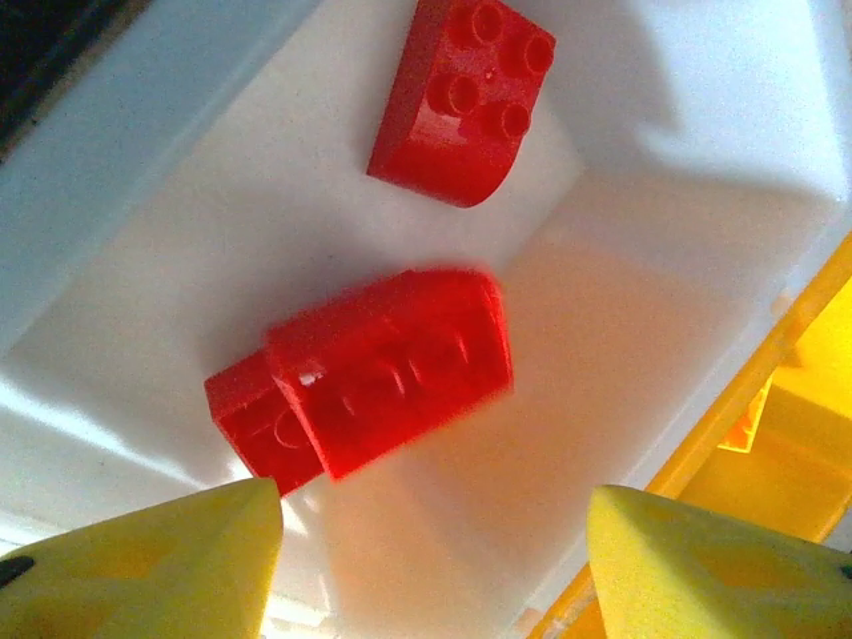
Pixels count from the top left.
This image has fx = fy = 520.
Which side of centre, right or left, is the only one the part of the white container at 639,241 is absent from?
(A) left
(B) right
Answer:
A
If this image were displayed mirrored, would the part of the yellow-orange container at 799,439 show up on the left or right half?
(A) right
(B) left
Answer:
B
